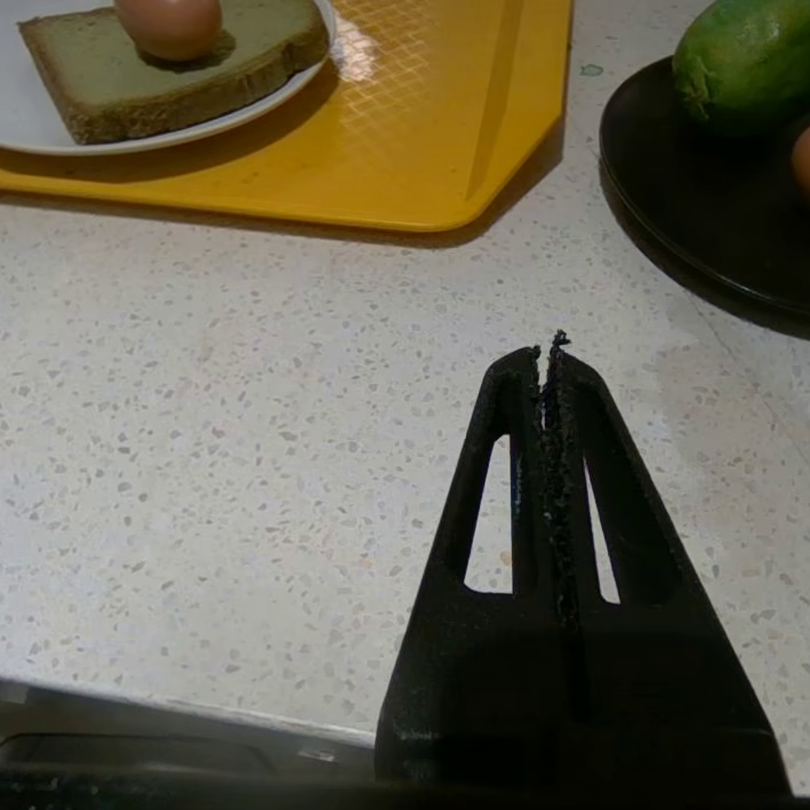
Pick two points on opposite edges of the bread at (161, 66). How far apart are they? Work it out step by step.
Real span: about 12.9 cm
Edge pixels: (44, 85), (329, 40)
Span in the image = sqrt((329 - 44)^2 + (85 - 40)^2) = 289 px
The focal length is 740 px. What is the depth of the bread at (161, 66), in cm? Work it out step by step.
Distance = focal length * real span / span in the image = 740 * 12.9 / 289 = 33.0 cm
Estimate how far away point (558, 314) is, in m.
0.288
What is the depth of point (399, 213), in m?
0.315
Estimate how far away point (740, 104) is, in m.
0.313
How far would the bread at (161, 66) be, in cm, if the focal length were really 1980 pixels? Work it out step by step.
Distance = focal length * real span / span in the image = 1980 * 12.9 / 289 = 88.4 cm
